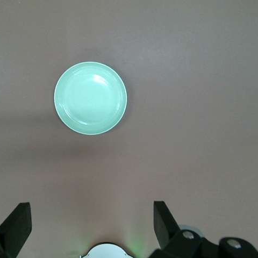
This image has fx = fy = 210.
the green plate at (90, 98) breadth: 199 mm
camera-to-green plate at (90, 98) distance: 587 mm
